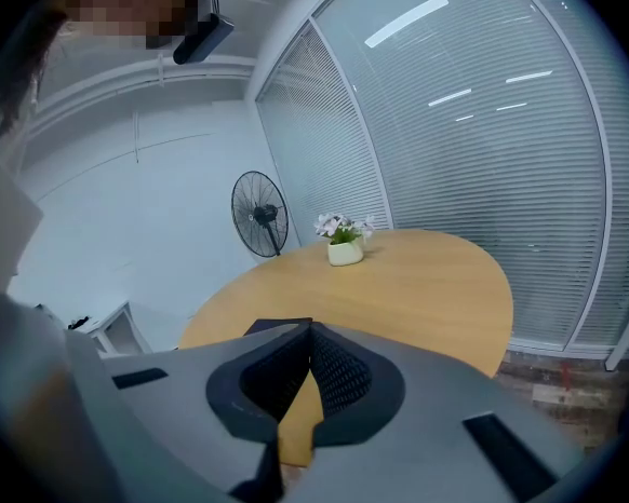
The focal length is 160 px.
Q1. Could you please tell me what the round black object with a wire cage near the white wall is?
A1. It is an electric fan.

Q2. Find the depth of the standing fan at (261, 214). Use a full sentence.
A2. The standing fan at (261, 214) appears at a camera distance of 1.4 metres.

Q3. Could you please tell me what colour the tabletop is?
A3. Light wood brown.

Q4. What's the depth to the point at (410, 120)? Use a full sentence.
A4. Measured from the camera, the point at (410, 120) is 0.6 metres away.

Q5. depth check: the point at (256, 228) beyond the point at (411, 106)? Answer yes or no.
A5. Yes

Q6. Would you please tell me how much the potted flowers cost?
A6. Sorry, the photo can't show that.

